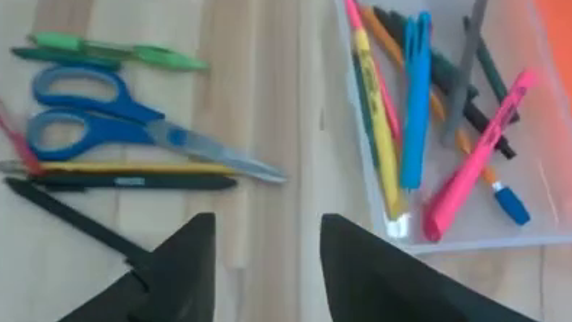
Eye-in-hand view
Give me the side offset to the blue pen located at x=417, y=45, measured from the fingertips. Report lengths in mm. 126 to the right
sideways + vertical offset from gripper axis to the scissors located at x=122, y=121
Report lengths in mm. 84 to the left and 43 down
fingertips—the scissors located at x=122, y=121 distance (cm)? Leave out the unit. 25
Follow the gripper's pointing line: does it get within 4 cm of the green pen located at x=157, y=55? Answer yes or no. no
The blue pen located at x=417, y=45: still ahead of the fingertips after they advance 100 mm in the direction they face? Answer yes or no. yes
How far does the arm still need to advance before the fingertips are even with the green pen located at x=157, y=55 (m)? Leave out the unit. 0.26
